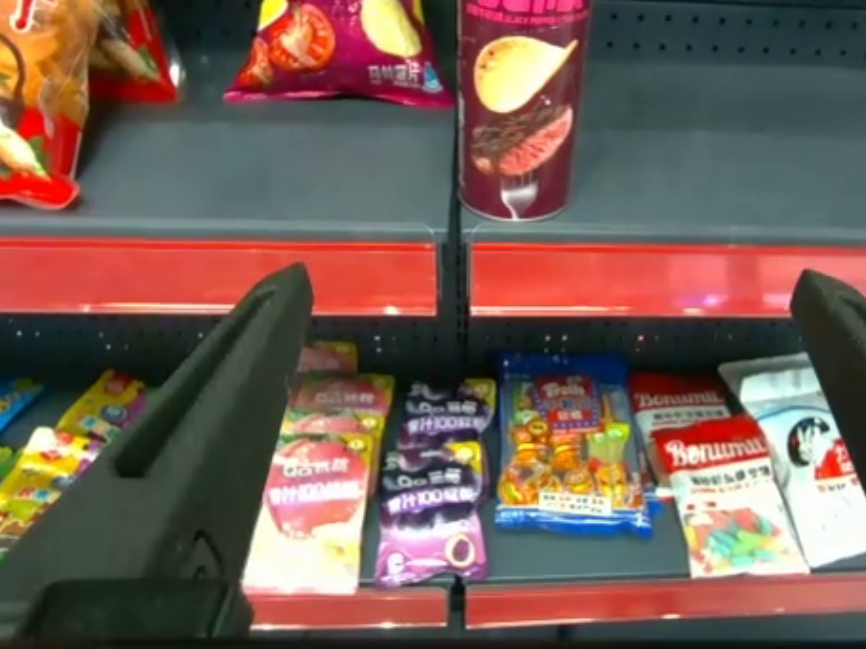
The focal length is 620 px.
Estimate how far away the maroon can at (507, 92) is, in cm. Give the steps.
Physical size ≈ 6.0 cm
Edge pixels: (461, 92), (579, 92)
Size in pixels = 579 - 461 = 118 px
Depth = focal length * physical size / size in pixels = 620 * 6.0 / 118 = 31.5 cm
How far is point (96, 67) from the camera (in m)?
0.441
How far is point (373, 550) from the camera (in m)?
0.614
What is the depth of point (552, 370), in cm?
76.4
